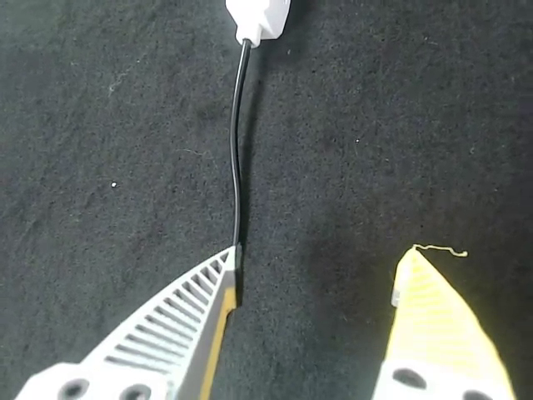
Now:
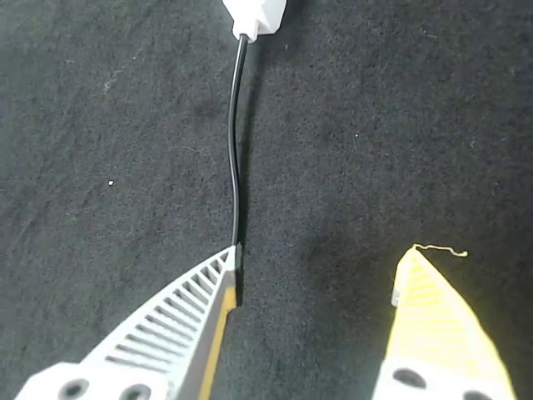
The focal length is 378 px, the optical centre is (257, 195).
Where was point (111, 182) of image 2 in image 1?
[114, 184]
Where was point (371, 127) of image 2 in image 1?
[371, 132]
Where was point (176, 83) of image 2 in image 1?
[180, 87]
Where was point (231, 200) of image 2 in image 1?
[233, 203]
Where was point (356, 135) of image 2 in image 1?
[357, 140]
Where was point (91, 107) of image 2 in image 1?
[95, 109]
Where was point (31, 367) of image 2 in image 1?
[32, 367]
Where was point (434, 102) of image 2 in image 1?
[434, 108]
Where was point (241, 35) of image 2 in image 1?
[244, 40]
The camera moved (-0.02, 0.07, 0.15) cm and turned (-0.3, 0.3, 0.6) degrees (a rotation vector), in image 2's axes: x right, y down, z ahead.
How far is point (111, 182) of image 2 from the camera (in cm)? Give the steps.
Same point in image 1: (114, 184)
Lens distortion: small
With the camera's turn undone = (114, 184) rotated by (0.3, -0.3, -0.6) degrees = (112, 184)
Parallax in y = 184 - 182 = 2 px, too small to triangulate
Depth by eye: about 19.2 cm
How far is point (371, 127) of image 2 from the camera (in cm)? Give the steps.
Same point in image 1: (371, 132)
Lens distortion: small
With the camera's turn undone = (371, 132) rotated by (0.3, -0.3, -0.6) degrees = (368, 129)
Parallax in x = 368 - 371 = -3 px, too small to triangulate
Depth by eye: about 15.9 cm
